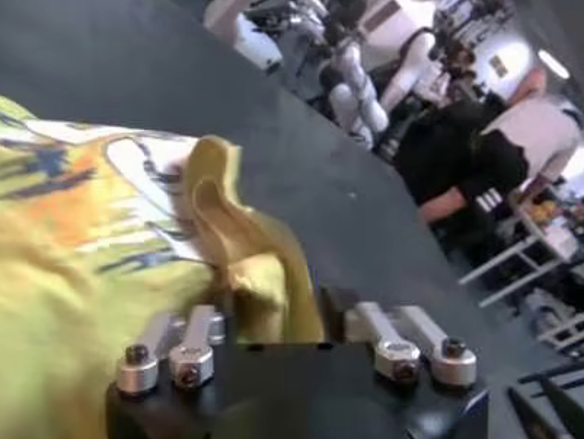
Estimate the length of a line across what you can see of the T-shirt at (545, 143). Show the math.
True span ≈ 44.8 cm
Edge pixels: (510, 108), (566, 163)
Span in the image = √((566 − 510)² + (163 − 108)²) = 78 px
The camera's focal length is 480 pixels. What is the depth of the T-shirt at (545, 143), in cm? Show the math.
Distance = focal length × true span ÷ span in the image = 480 × 44.8 ÷ 78 = 275.7 cm
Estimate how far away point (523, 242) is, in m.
3.066
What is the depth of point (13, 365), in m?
0.178
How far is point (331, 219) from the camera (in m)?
0.499
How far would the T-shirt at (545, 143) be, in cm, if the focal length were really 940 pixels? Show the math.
Distance = focal length × true span ÷ span in the image = 940 × 44.8 ÷ 78 = 539.9 cm
